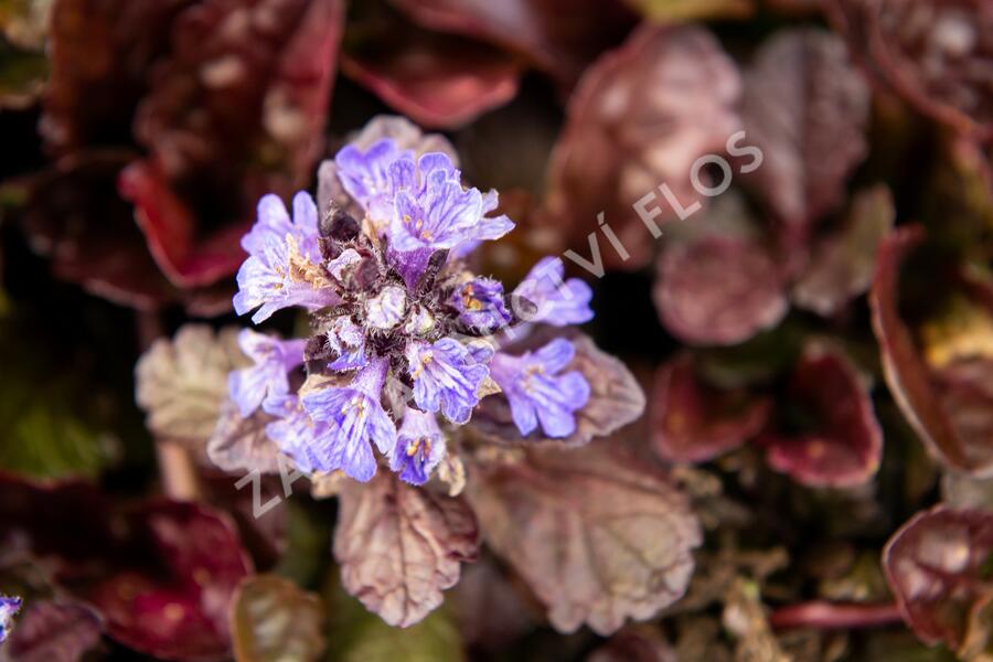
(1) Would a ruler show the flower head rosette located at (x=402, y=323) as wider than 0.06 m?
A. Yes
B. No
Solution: B. No
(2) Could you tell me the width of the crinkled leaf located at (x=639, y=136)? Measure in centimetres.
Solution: 2.3 cm
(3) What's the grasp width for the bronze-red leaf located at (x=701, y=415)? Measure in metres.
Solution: 0.014 m
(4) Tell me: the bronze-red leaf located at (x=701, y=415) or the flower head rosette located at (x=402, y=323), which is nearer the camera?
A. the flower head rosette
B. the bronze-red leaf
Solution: A. the flower head rosette
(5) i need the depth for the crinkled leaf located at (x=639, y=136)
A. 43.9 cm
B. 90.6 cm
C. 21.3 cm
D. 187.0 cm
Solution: C. 21.3 cm
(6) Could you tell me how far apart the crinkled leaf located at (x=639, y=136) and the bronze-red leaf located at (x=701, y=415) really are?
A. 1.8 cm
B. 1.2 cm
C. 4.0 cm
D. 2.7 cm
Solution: C. 4.0 cm
